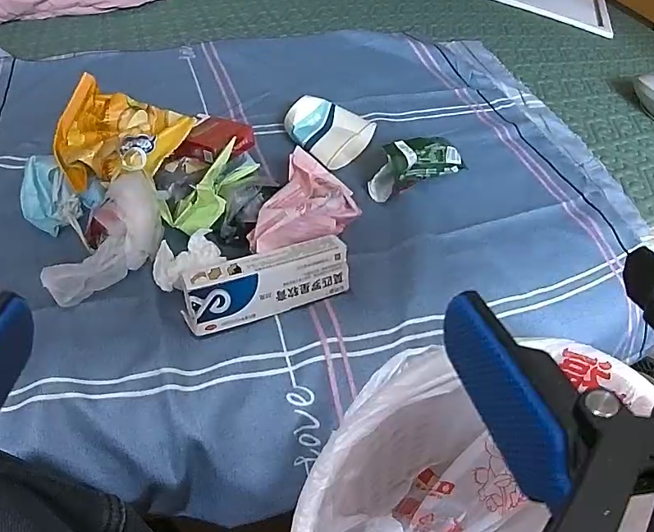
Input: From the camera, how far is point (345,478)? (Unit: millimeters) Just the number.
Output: 322
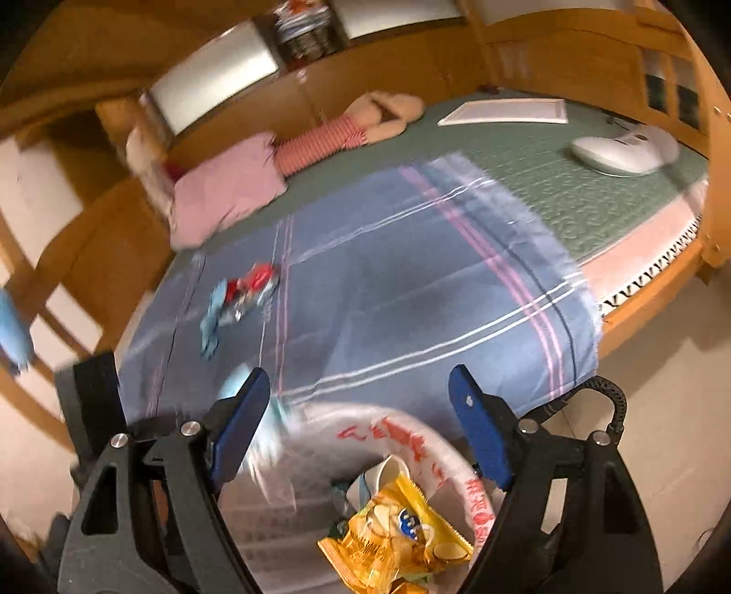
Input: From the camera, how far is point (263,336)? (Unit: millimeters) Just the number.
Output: 439
